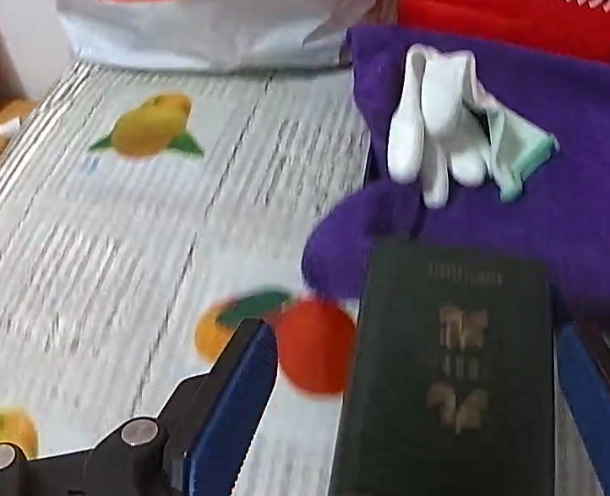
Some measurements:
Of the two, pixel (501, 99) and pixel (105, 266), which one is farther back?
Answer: pixel (501, 99)
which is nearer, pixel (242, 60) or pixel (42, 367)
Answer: pixel (42, 367)
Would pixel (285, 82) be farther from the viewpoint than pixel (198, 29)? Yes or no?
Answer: yes
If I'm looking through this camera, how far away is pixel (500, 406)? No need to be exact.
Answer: 17 centimetres
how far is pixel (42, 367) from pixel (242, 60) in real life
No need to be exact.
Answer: 24 centimetres
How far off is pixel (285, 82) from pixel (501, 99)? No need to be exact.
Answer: 16 centimetres
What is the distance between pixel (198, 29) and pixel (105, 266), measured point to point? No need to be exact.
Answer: 16 centimetres
